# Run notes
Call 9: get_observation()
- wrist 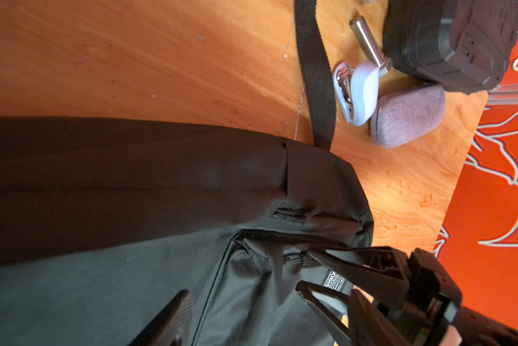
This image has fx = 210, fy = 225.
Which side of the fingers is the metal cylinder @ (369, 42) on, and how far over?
11.3 centimeters to the right
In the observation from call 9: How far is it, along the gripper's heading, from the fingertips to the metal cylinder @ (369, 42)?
19.8 centimeters
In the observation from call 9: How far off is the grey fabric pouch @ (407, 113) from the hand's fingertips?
27.7 centimeters
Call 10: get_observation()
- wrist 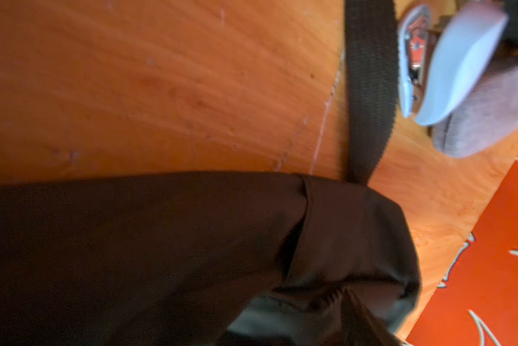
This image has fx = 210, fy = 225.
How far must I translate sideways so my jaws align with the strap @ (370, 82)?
6.1 centimeters to the right
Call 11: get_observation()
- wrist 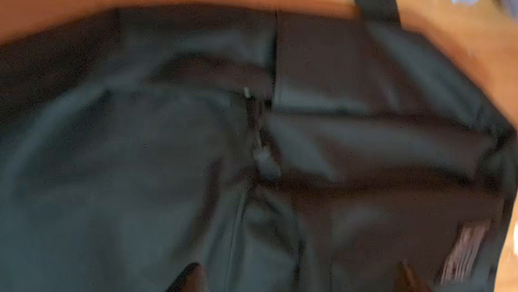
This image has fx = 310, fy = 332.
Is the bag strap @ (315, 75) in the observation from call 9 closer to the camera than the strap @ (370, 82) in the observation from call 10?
no
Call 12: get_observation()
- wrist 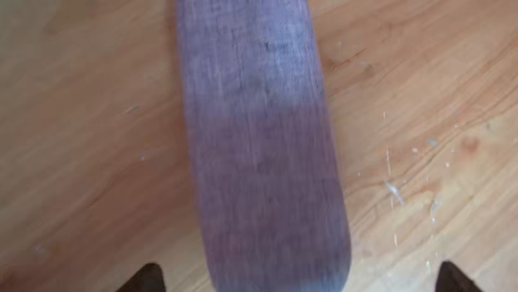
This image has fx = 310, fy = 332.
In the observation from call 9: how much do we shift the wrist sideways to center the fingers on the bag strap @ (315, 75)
5.1 centimeters to the right
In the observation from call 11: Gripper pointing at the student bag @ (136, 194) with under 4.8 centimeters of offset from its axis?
no
